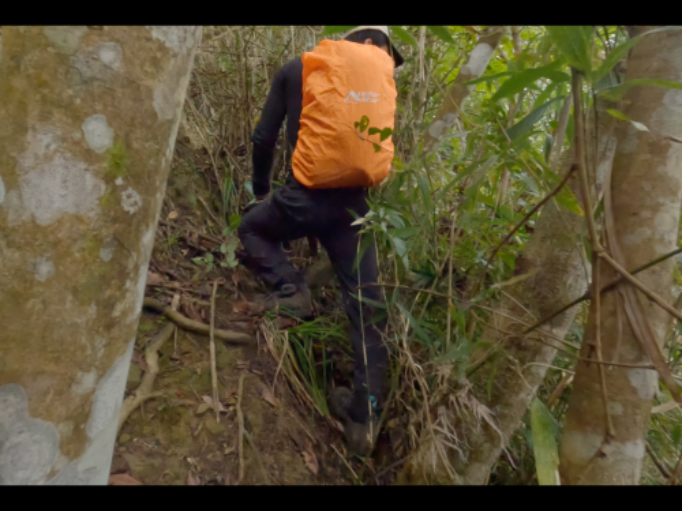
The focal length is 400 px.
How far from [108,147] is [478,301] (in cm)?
121

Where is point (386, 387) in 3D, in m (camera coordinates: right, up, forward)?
(0.22, -0.65, 1.98)

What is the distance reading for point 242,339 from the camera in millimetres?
2036

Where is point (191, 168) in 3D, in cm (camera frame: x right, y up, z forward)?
(-104, 61, 279)

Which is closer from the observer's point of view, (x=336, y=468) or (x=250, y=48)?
(x=336, y=468)

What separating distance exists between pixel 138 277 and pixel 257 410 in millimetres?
1153

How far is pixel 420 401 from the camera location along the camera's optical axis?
168cm

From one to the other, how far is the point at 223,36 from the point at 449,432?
3.00 m

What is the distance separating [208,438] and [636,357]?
1.43 meters

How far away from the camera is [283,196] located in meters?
2.10

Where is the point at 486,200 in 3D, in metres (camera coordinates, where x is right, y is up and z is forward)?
(0.58, 0.22, 1.63)

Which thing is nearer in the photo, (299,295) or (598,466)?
(598,466)

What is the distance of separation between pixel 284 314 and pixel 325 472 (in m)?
0.81

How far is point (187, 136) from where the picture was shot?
9.42 ft

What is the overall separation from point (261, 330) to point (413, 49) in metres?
1.99

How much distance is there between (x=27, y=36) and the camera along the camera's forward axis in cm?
71

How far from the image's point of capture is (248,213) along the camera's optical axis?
90.7 inches

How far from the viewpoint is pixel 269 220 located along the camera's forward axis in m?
2.22

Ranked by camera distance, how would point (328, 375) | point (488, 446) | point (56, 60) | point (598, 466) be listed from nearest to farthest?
point (56, 60) < point (598, 466) < point (488, 446) < point (328, 375)

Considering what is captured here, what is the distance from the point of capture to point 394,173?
206 cm

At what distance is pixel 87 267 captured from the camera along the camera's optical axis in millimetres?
745

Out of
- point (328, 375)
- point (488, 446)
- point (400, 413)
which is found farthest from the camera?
point (328, 375)

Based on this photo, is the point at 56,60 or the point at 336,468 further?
the point at 336,468
